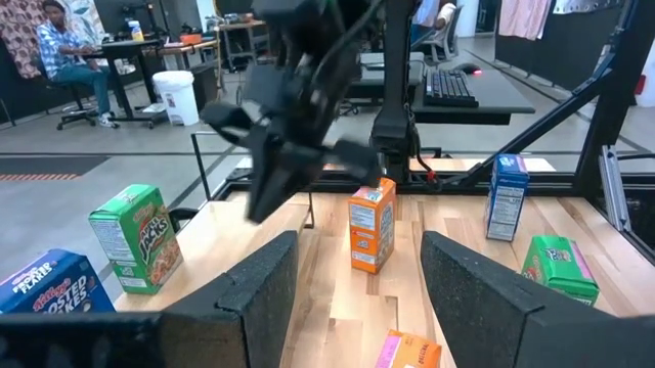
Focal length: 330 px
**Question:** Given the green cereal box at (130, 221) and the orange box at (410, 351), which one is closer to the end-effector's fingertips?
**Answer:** The orange box

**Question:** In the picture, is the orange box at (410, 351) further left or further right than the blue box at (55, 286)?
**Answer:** Right

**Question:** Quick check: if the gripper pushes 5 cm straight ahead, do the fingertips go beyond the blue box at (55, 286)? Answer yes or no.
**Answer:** No

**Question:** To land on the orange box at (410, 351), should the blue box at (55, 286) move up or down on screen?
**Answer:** Down

